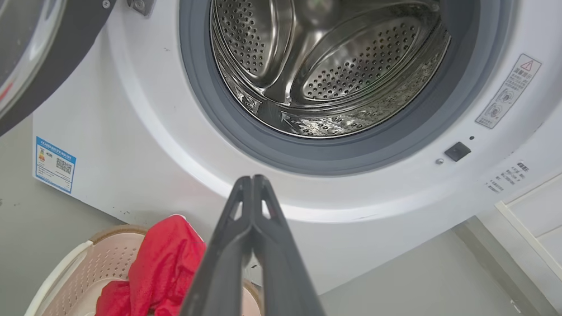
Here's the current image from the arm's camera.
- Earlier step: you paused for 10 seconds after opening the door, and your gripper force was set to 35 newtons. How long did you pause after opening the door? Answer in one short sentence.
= I paused for 10 seconds after opening the door.
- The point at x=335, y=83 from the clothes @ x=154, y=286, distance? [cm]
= 61.0
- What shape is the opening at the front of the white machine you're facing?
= Round
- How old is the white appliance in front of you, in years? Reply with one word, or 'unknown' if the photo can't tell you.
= Unknown
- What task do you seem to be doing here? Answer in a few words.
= Loading laundry into a washing machine
